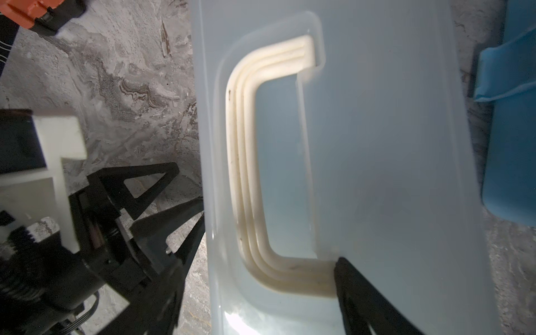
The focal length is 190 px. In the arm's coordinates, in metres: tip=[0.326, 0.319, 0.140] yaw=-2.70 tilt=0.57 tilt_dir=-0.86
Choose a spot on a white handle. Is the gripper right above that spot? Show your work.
White handle: at (246, 173)
Spot straight below the gripper: (280, 220)
Offset right in the image ~ -0.010 m
Offset up in the image ~ 0.047 m
Image right, in the arm's axes = (cos(yaw), sin(yaw)) = (cos(-2.70), sin(-2.70)) = (-0.904, -0.427)
Image up, in the arm's axes = (-sin(yaw), cos(yaw)) = (0.427, -0.904)
Move = offset right * image right + offset up * image up = -0.010 * (-0.904, -0.427) + 0.047 * (0.427, -0.904) = (0.029, -0.038) m
Goal = tip + move = (0.326, 0.319) + (0.029, -0.038) = (0.355, 0.281) m
Length of the move = sqrt(0.029**2 + (-0.038)**2) = 0.048 m
Lined up (within 0.02 m)? 0.048 >= 0.02, so no
